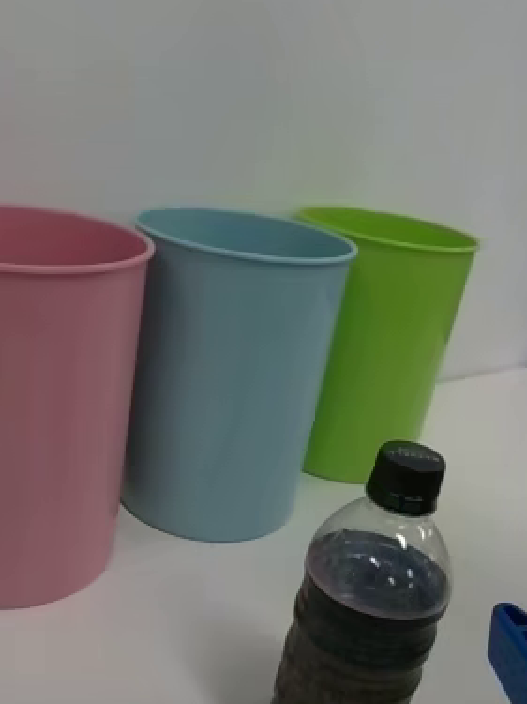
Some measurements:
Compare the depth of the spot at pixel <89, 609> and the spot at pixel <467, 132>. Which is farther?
the spot at pixel <467, 132>
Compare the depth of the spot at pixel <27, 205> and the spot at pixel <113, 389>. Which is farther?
the spot at pixel <27, 205>
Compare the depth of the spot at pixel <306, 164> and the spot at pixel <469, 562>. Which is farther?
the spot at pixel <306, 164>
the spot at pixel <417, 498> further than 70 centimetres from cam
no
